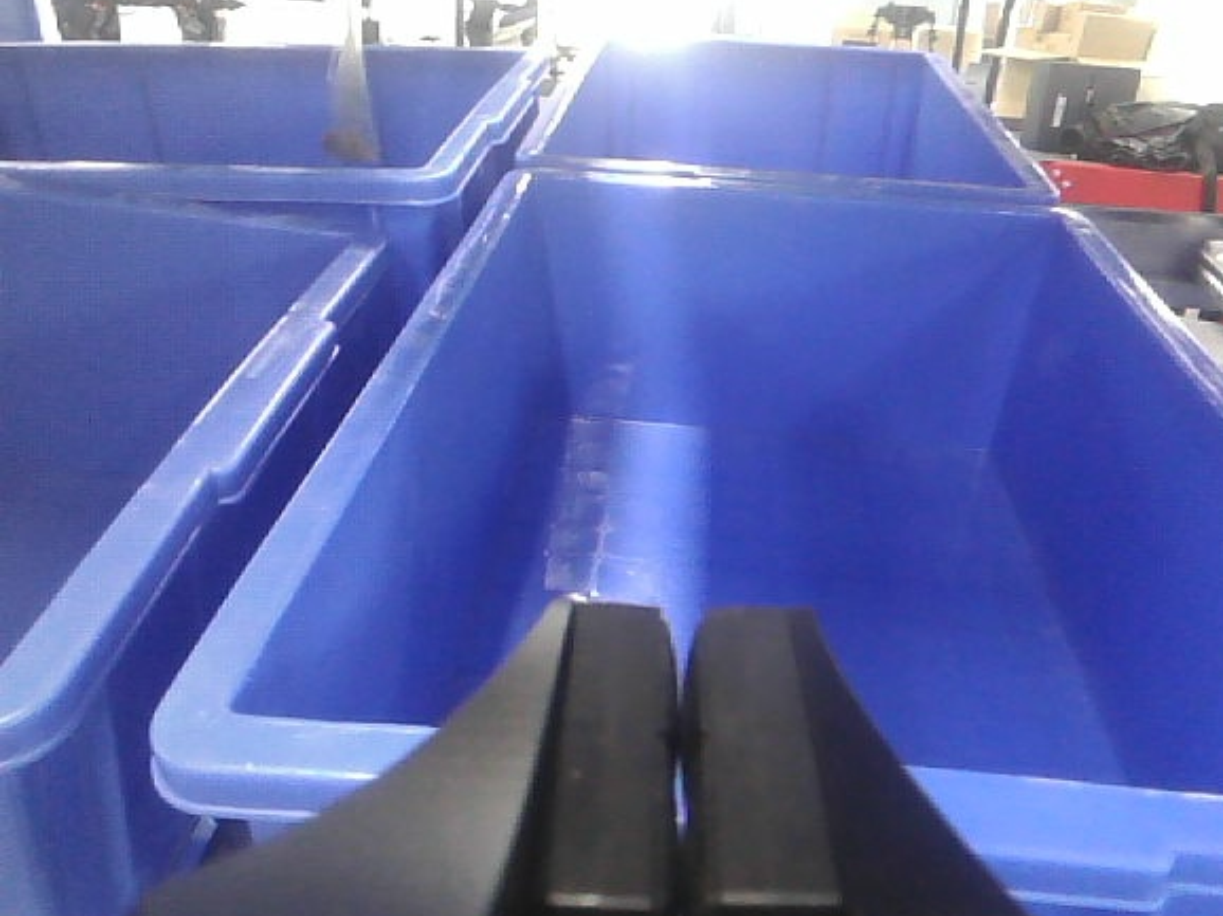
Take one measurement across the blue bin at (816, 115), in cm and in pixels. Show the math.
Real size ≈ 34.2 cm
Opposite edges: (553, 95), (1004, 130)
Apparent size = √((1004 − 553)² + (130 − 95)²) = 452 px
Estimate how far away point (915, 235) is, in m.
0.64
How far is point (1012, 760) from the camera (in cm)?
46.9
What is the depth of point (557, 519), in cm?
60.2
